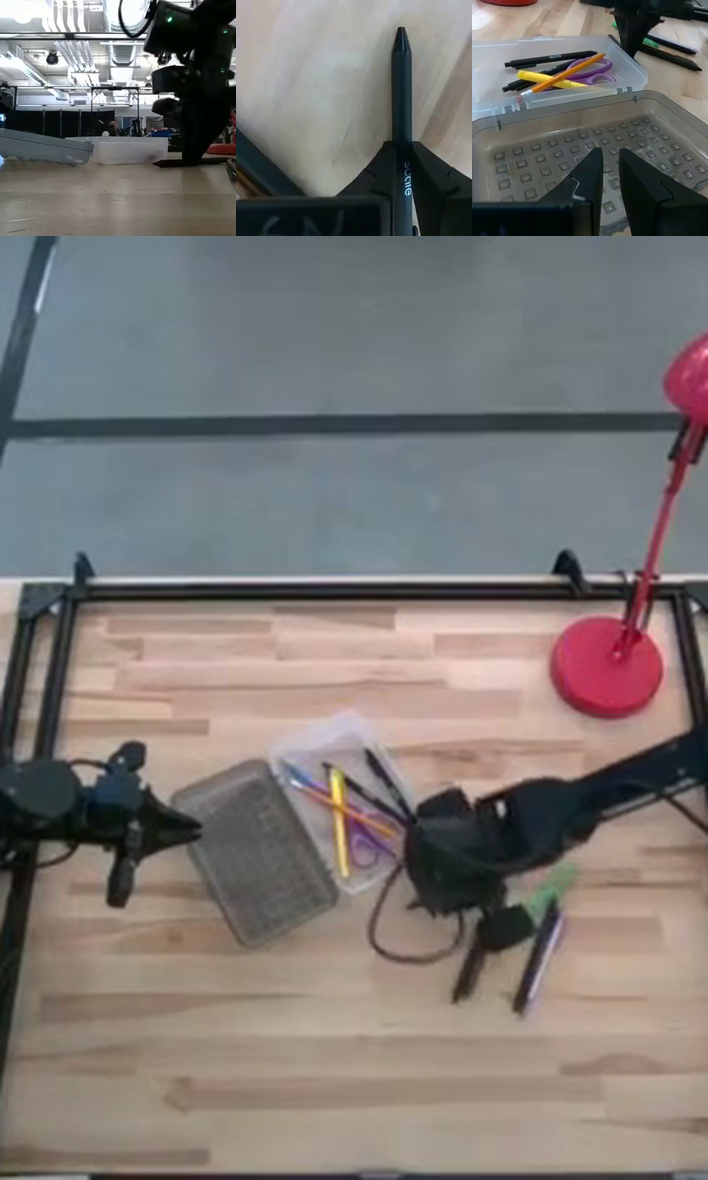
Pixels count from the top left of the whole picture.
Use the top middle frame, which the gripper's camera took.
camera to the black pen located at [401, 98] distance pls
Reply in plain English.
Along the camera's viewing axis, the black pen located at [401, 98] is 9.3 cm out.
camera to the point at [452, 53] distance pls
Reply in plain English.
Along the camera's viewing axis, the point at [452, 53] is 9.6 cm out.
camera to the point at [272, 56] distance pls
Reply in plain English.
Along the camera's viewing axis, the point at [272, 56] is 10.2 cm out.
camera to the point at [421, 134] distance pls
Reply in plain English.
Along the camera's viewing axis, the point at [421, 134] is 10.3 cm out.
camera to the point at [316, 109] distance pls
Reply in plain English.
Along the camera's viewing axis, the point at [316, 109] is 10.4 cm out.
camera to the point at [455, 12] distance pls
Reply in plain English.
Along the camera's viewing axis, the point at [455, 12] is 9.3 cm out.
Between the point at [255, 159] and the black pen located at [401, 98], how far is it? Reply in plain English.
The black pen located at [401, 98] and the point at [255, 159] sit about 7.3 cm from each other.
